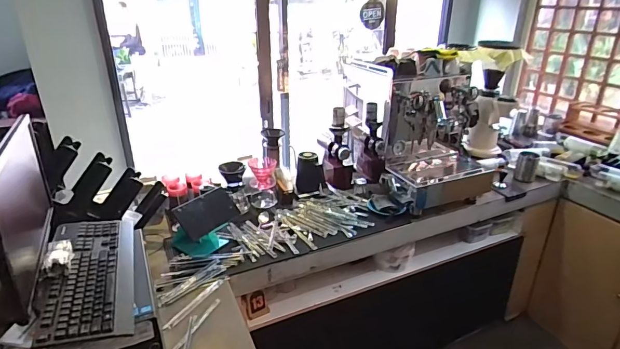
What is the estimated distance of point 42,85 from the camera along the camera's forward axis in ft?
6.783

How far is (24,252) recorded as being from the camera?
85.7cm

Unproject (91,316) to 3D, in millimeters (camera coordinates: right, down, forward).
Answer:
(-437, 282, 778)

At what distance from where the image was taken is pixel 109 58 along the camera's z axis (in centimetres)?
214.7

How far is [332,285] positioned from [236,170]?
2.013ft

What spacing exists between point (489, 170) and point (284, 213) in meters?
1.271

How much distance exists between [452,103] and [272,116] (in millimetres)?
1274

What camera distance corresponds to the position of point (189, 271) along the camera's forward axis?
127.8cm

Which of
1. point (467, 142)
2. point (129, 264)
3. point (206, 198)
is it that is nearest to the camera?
point (129, 264)

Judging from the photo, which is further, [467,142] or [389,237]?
[467,142]

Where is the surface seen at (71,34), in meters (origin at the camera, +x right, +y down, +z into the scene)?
(-1.244, -0.732, 2.033)

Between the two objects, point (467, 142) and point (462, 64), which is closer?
point (462, 64)

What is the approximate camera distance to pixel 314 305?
1.540 metres

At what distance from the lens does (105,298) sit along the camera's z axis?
0.833m

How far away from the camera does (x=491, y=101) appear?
7.061 ft

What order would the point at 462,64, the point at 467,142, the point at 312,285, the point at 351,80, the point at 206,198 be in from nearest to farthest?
1. the point at 206,198
2. the point at 312,285
3. the point at 462,64
4. the point at 467,142
5. the point at 351,80

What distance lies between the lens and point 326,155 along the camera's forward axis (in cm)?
188.3

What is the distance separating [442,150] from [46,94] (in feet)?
6.818

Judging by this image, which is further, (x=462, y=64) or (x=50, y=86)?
(x=50, y=86)

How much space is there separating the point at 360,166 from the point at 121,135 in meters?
1.409

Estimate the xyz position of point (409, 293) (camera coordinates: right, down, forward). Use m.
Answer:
(0.520, 0.621, 2.041)

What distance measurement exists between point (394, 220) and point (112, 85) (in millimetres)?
1725

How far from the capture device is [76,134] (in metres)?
2.166
